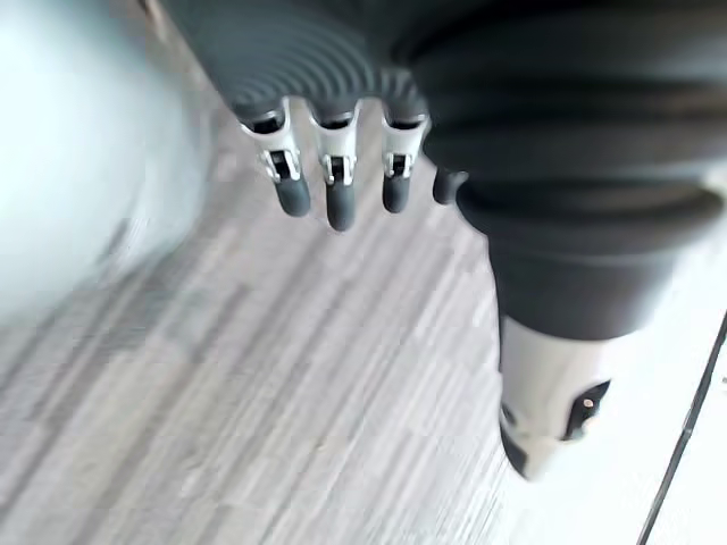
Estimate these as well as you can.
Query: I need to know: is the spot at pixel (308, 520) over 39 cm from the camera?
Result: yes
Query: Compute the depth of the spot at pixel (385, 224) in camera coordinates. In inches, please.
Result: 28.4 in.
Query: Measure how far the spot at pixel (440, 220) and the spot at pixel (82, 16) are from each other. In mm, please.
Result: Just about 680 mm.
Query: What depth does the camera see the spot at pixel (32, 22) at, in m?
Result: It's roughly 0.183 m from the lens.
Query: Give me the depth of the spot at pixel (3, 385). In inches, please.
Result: The depth is 16.9 in.
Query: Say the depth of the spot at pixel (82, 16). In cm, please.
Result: Estimated at 21.5 cm.
